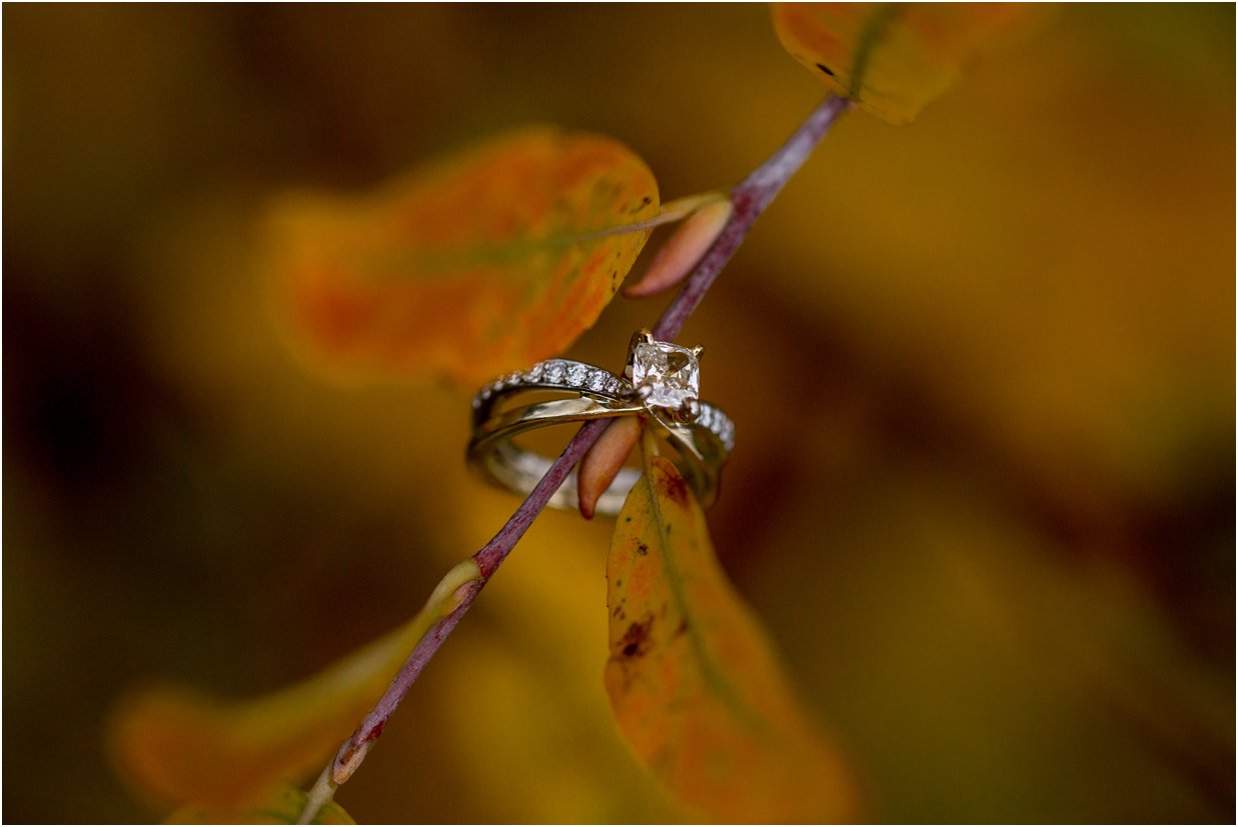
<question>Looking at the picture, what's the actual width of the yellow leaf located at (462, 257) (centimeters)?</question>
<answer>1.7 centimeters</answer>
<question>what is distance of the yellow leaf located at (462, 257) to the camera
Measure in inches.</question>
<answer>4.0 inches</answer>
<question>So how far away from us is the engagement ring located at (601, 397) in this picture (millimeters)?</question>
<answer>99 millimeters</answer>
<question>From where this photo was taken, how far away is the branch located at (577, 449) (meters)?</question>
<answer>0.090 meters</answer>
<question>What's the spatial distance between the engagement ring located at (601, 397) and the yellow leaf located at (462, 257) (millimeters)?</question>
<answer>16 millimeters</answer>
